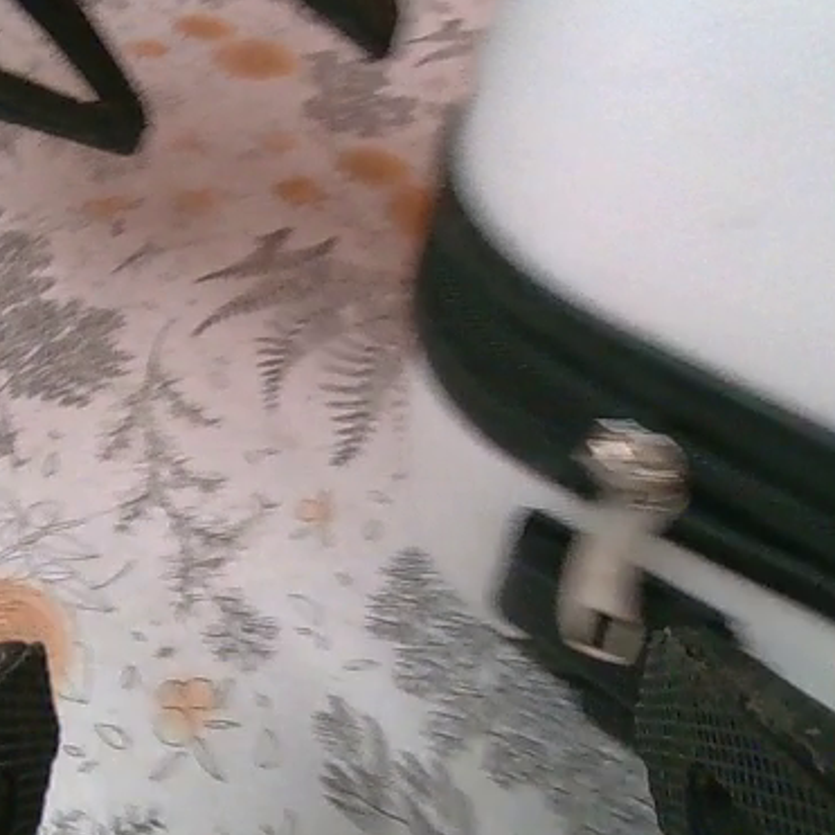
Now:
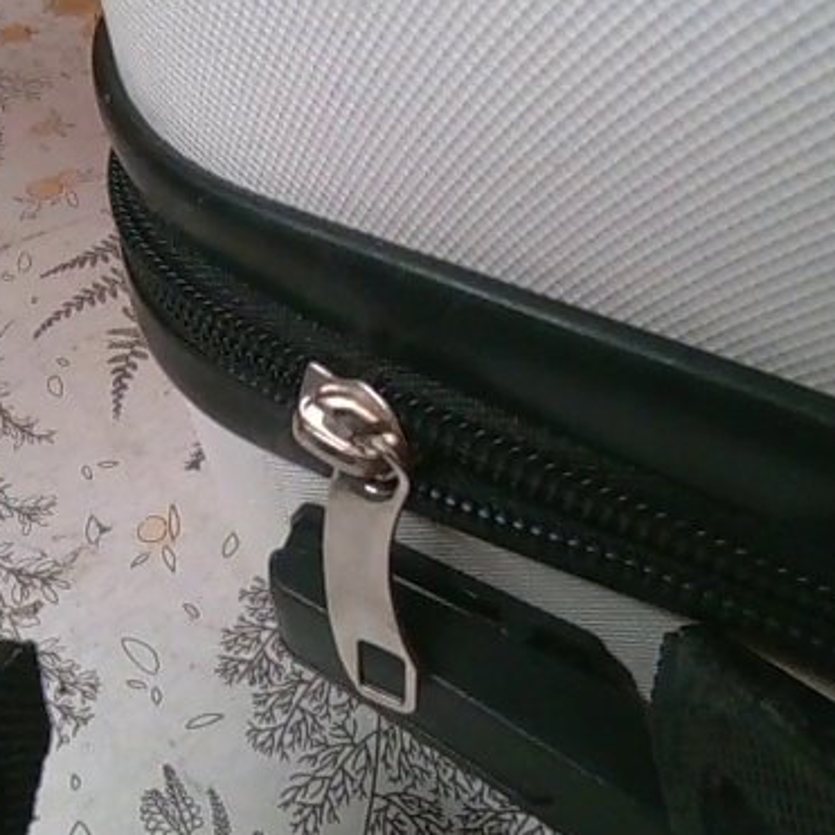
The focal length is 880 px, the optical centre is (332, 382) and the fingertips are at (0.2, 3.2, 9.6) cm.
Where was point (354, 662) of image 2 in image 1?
[580, 625]
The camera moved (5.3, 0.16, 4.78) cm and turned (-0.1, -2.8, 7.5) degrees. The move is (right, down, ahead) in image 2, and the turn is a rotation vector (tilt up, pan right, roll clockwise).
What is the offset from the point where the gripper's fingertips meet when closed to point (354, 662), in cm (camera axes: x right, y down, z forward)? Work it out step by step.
In image 1: (580, 625)
Lens distortion: small
With the camera's turn undone = (580, 625) rotated by (0.1, 2.8, -7.5) degrees = (657, 589)
Shift in x = 657 - 354 = 303 px
Pixels from centre = 657 - 332 = 325 px
Depth = (focal length * move right - pixels from centre * move ahead) / shift = (880 * 5.3 - 325 * 4.78) / 303 = (4664 - 1553.5) / 303 = 3110.5 / 303 = 10.3 cm
Right of the camera = (x - centre x) * depth / focal length = (354 - 332) * 10.3 / 880 = 0.3 cm
Down from the camera = (y - centre y) * depth / focal length = (662 - 382) * 10.3 / 880 = 3.3 cm
Offset = (right, down, depth) - fingertips = (0.3, 3.3, 10.3) - (0.2, 3.2, 9.6) = (0.1, 0.1, 0.7) cm
Between the fingers? maybe
